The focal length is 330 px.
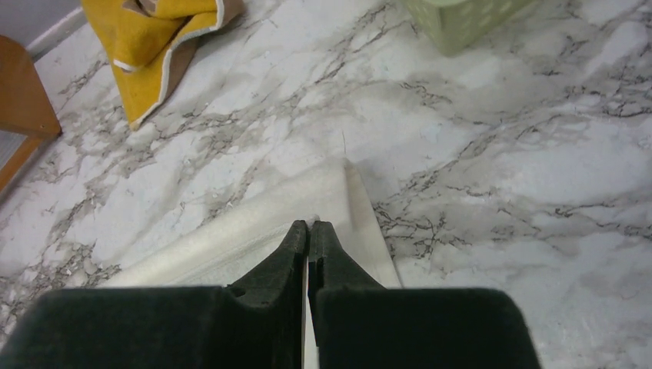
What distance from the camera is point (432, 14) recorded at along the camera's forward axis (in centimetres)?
19.3

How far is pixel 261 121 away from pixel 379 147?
11.4 centimetres

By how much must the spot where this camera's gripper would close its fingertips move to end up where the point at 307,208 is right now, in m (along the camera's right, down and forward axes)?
(-0.011, 0.000, 0.124)

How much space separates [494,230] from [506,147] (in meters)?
0.057

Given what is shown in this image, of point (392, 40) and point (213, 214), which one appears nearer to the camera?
point (392, 40)

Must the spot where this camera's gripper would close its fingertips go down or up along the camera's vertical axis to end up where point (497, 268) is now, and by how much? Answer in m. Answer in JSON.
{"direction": "down", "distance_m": 0.036}

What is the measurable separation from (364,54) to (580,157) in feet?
0.563

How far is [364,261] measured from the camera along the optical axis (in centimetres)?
25.3

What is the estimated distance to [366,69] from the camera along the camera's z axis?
273 mm

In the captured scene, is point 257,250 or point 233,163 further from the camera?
point 233,163

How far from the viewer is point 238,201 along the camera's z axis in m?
0.305

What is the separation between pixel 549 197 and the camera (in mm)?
215

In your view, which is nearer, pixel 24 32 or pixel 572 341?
pixel 572 341

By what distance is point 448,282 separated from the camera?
23.2cm

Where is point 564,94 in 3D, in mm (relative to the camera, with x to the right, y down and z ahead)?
(156, -61, 218)

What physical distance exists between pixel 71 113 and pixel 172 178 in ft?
0.661

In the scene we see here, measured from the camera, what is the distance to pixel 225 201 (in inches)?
12.24

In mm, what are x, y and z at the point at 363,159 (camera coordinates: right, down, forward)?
(28, -22, 265)

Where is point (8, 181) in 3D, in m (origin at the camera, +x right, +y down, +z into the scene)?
(-0.411, -0.007, 0.423)

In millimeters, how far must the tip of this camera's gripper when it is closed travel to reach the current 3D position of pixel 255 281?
70

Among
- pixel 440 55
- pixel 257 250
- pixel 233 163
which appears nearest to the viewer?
pixel 440 55

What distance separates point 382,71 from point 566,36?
126 millimetres

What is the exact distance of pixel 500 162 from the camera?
0.228 m

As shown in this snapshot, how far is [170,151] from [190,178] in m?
0.043

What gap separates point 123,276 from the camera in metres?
0.348

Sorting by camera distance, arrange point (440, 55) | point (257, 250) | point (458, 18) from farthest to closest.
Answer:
point (257, 250) → point (440, 55) → point (458, 18)

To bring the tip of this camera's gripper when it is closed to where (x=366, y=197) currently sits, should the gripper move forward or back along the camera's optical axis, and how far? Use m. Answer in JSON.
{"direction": "forward", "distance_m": 0.110}
